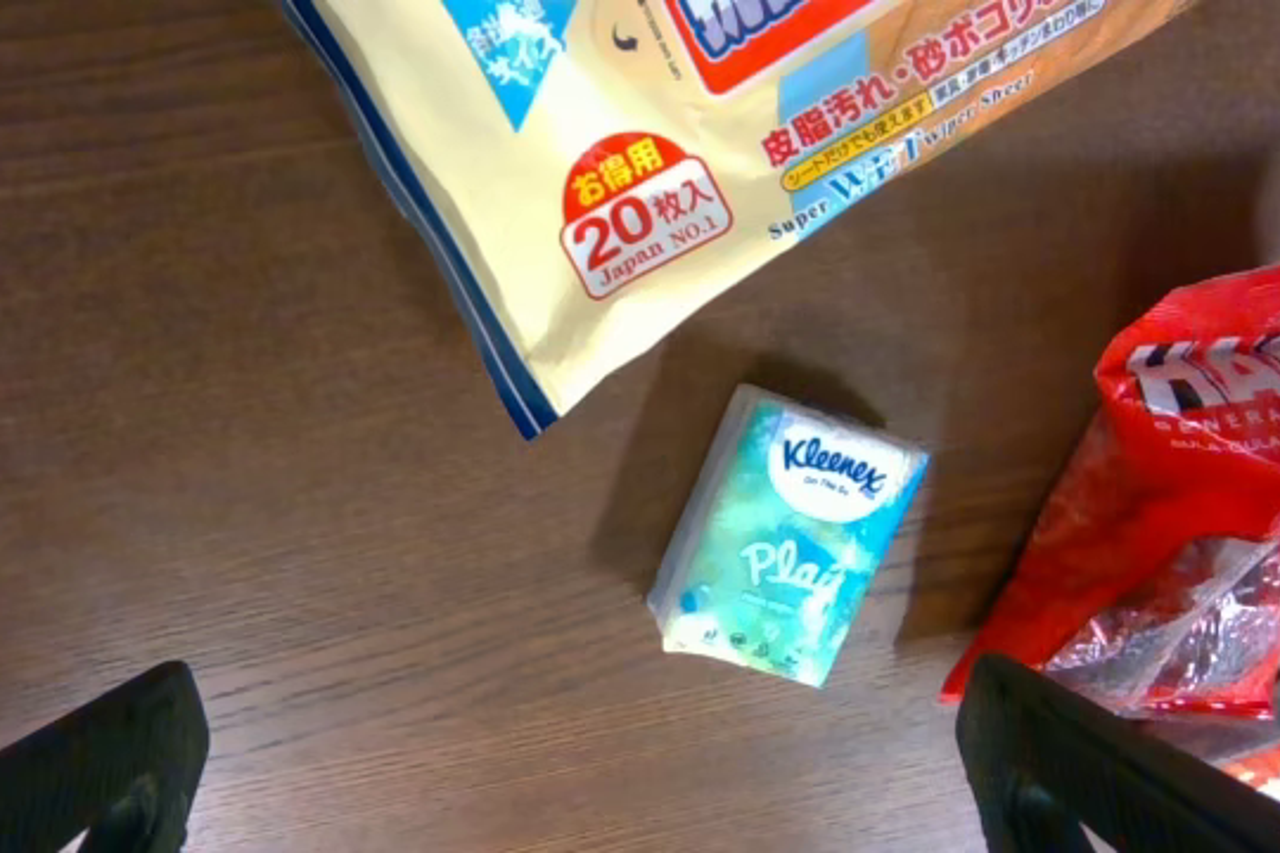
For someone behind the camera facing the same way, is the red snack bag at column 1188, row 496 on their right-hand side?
yes
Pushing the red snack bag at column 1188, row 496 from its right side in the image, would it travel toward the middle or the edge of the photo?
the middle
